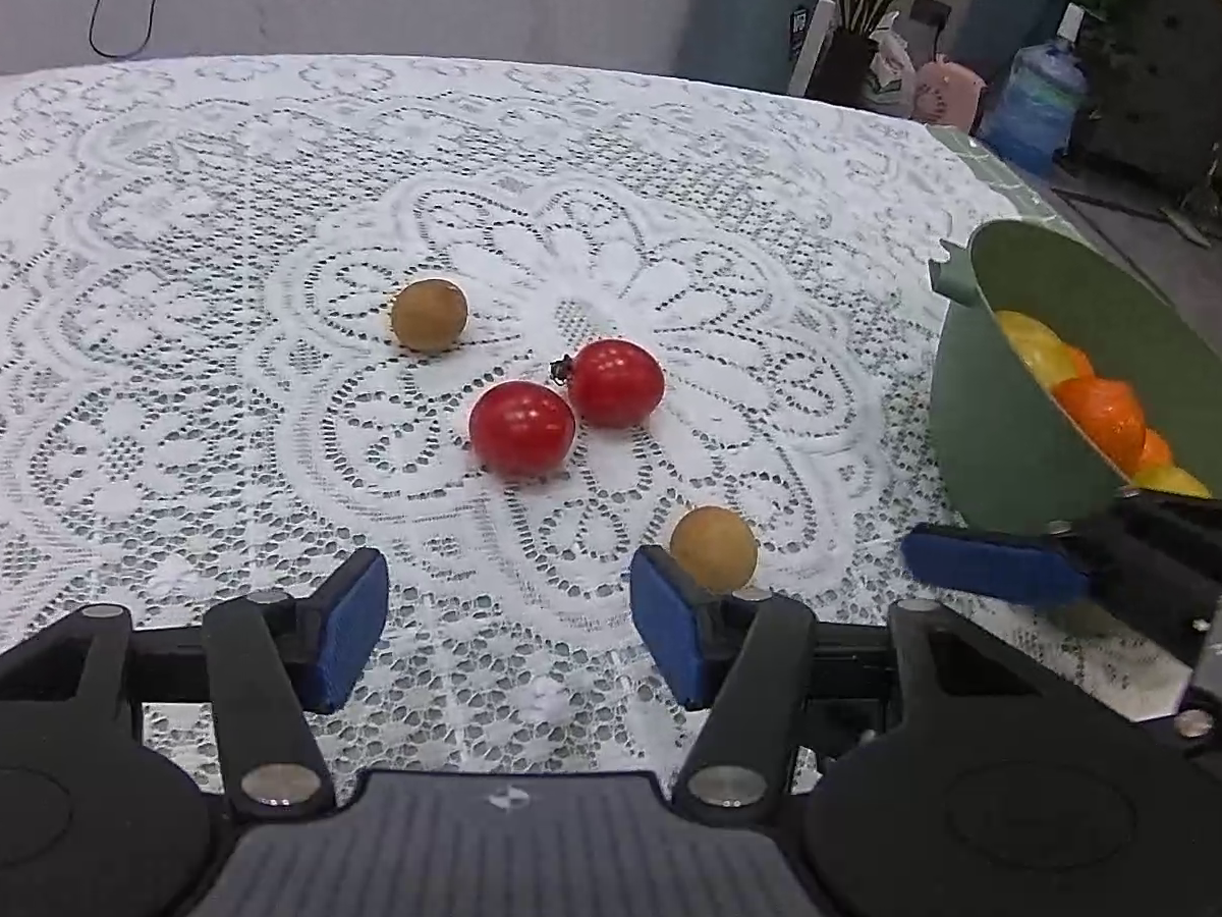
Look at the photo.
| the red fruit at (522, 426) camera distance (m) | 0.229 |
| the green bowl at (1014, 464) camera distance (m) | 0.207 |
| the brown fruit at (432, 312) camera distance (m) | 0.265 |
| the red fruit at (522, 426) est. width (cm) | 3.3 |
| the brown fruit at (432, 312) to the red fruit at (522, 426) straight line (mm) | 61 |
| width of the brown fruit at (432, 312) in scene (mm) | 27 |
